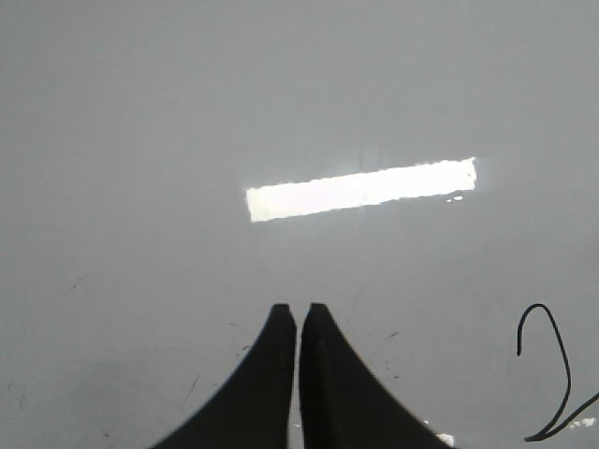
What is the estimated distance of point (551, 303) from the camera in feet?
1.100

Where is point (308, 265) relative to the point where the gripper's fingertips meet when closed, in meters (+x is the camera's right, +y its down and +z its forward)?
(0.006, 0.010, 0.215)

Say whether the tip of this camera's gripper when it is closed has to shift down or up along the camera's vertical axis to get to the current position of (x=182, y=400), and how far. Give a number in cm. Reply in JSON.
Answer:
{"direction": "down", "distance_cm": 8.6}

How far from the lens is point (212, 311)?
0.309 metres

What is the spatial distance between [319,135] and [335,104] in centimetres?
3.6

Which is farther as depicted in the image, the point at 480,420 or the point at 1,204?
the point at 1,204

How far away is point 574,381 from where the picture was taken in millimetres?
311

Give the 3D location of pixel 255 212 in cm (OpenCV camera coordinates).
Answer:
(-3.4, 0.5, 34.5)

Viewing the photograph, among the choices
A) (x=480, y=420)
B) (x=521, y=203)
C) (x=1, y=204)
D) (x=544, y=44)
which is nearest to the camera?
(x=480, y=420)

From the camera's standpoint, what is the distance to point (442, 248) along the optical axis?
34.8 cm

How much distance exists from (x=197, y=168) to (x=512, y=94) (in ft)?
0.957

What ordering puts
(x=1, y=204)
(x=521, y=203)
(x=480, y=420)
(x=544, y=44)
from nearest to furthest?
1. (x=480, y=420)
2. (x=1, y=204)
3. (x=521, y=203)
4. (x=544, y=44)

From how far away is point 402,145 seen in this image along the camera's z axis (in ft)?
1.277

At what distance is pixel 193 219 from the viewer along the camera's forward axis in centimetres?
33.7

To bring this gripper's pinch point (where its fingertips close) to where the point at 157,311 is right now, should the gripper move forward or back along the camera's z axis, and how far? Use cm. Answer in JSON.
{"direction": "forward", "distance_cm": 18.9}

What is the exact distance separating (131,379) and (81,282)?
0.237 ft

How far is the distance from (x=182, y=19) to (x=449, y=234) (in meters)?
0.296

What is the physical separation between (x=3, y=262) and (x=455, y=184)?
1.097ft

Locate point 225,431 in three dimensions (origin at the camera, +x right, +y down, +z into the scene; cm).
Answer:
(-1.0, 3.1, 6.4)

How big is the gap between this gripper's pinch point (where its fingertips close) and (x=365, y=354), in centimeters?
20.5

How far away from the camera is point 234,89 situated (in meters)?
0.392

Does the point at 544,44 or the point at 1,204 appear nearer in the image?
the point at 1,204

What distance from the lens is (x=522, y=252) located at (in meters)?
0.353

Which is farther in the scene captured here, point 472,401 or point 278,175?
point 278,175

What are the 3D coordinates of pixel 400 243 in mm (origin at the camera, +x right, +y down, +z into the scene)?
(75, 28, 346)

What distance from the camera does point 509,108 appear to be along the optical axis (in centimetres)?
41.9

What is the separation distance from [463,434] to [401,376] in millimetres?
49
